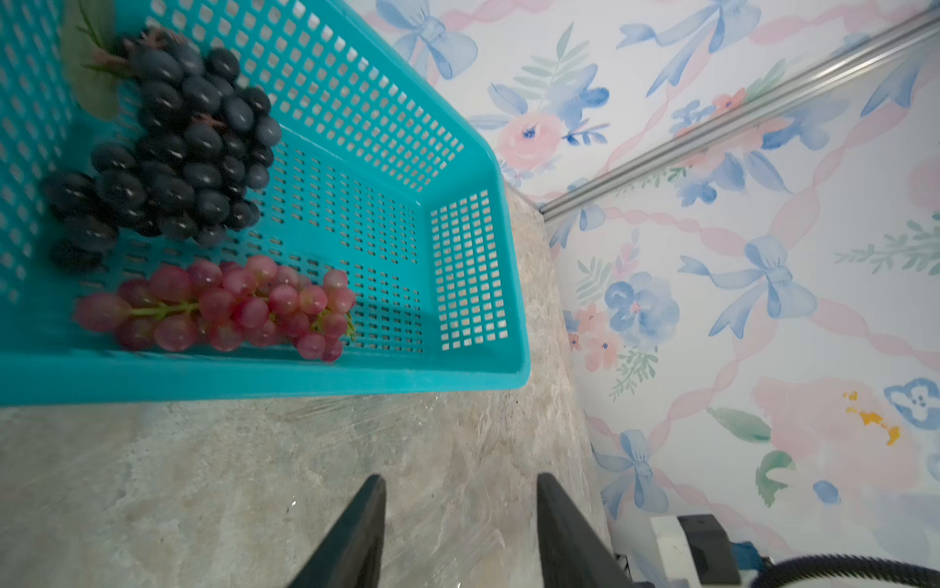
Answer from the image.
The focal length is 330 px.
**Question:** Which direction and how far sideways to align the fingertips with the teal basket seen at column 383, row 197 (centimetres)? Answer in JSON. Positive means right.
**Answer:** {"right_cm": -8.9}

**Question:** Compute the up-down displacement of the teal basket seen at column 383, row 197 from the gripper's pointing axis in the gripper's own frame. Use centimetres. Answer in JSON. Count up as positive.
**Answer:** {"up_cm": 1.8}

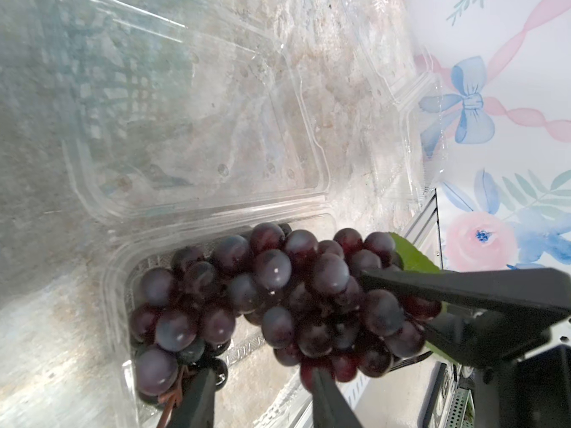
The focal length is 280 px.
**Question:** Which direction and how far sideways to align the fingertips with the container seen at column 193, row 151 (centimetres)? Answer in JSON. Positive means right.
**Answer:** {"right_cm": -4.9}

**Question:** Compute the up-down displacement of the container seen at column 193, row 151 from the gripper's pointing axis in the gripper's own frame. Use centimetres. Answer in JSON. Count up as positive.
**Answer:** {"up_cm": 3.9}

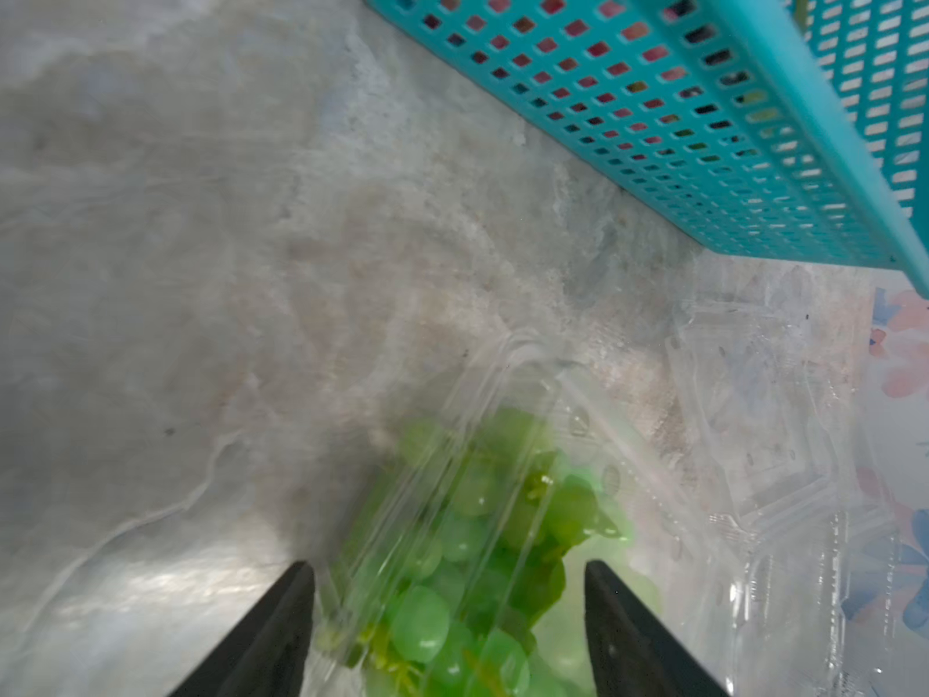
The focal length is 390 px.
**Question:** Which direction and how far sideways to align the fingertips with the teal basket seen at column 686, row 93 (centimetres)? Answer in JSON. Positive means right.
**Answer:** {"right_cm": 8.0}

**Question:** Compute the up-down displacement of the teal basket seen at column 686, row 93 from the gripper's pointing axis in the gripper's own frame. Use centimetres. Answer in JSON. Positive means up.
**Answer:** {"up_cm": 10.3}

